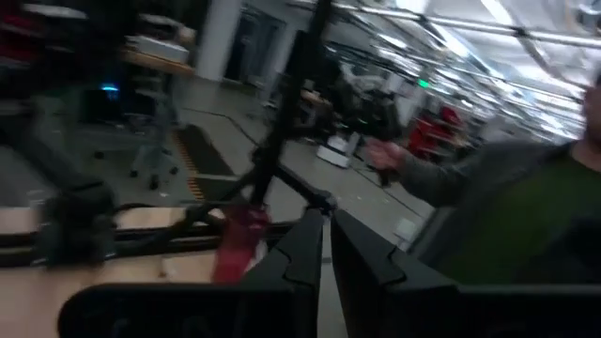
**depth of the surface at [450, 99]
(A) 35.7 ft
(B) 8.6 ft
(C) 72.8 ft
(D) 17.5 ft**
(D)

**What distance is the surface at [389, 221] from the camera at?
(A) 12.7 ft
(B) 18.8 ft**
(A)

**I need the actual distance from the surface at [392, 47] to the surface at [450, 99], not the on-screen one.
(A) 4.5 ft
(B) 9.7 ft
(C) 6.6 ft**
(A)

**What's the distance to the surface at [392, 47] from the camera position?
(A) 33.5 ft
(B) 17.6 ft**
(B)

